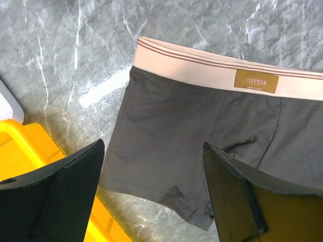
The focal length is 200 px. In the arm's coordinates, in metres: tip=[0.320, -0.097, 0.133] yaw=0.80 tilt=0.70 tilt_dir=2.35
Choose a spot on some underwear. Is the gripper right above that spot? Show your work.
Underwear: pixel (191, 131)
Going straight down, the gripper lands at: (155, 119)
Error right in the image ≈ 0.051 m
Error up in the image ≈ -0.017 m
Image right, in the arm's axes = (cos(yaw), sin(yaw)) = (cos(0.80), sin(0.80)) = (0.697, 0.717)
Image up, in the arm's axes = (-sin(yaw), cos(yaw)) = (-0.717, 0.697)
Move = error right × image right + error up × image up = 0.051 × (0.697, 0.717) + (-0.017) × (-0.717, 0.697) = (0.048, 0.025) m
New position = tip + move = (0.320, -0.097) + (0.048, 0.025) = (0.368, -0.072) m
Length of the move = √(0.048² + 0.025²) = 0.054 m
Lined up (within 0.02 m)? 0.054 ≥ 0.02, so no
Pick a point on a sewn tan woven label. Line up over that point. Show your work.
Sewn tan woven label: pixel (256, 81)
Going straight down, the gripper lands at: (155, 119)
Error right in the image ≈ 0.134 m
Error up in the image ≈ 0.052 m
Image right, in the arm's axes = (cos(yaw), sin(yaw)) = (cos(0.80), sin(0.80)) = (0.697, 0.717)
Image up, in the arm's axes = (-sin(yaw), cos(yaw)) = (-0.717, 0.697)
Move = error right × image right + error up × image up = 0.134 × (0.697, 0.717) + 0.052 × (-0.717, 0.697) = (0.056, 0.132) m
New position = tip + move = (0.320, -0.097) + (0.056, 0.132) = (0.376, 0.035) m
Length of the move = √(0.056² + 0.132²) = 0.143 m
Lined up before moving (within 0.02 m)? 0.143 ≥ 0.02, so no
